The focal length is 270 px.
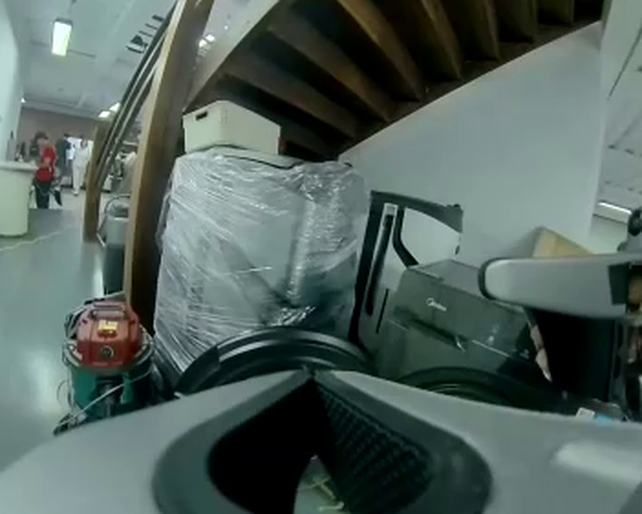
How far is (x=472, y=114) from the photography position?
1.465 m

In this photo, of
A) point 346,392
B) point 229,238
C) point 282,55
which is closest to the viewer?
point 346,392

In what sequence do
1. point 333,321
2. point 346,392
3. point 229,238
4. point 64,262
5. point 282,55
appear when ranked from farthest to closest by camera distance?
1. point 64,262
2. point 282,55
3. point 333,321
4. point 229,238
5. point 346,392

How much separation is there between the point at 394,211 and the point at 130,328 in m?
1.249

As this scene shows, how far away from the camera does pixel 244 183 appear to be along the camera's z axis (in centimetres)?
72.5

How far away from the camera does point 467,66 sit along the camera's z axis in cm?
140.3

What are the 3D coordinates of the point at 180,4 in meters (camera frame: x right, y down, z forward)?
(-0.701, -1.265, 0.962)

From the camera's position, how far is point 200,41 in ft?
3.535

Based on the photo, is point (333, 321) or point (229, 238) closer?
point (229, 238)

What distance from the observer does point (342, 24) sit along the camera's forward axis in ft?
3.179

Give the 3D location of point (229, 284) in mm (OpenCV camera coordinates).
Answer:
(-258, 80, 756)

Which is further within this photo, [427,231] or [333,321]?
[427,231]

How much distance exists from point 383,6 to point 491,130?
95.4cm

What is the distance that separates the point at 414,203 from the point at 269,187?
85.9cm

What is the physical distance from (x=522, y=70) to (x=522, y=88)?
0.403 feet

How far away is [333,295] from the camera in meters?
0.900

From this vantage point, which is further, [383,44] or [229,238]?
[383,44]

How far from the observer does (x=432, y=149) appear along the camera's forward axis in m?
1.635

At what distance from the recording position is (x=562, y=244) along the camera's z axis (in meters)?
0.925

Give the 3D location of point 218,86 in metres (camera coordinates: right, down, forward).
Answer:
(-0.496, -0.827, 1.144)

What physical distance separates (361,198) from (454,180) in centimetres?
101.6

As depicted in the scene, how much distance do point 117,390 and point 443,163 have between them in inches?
77.23

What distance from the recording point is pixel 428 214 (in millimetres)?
1278
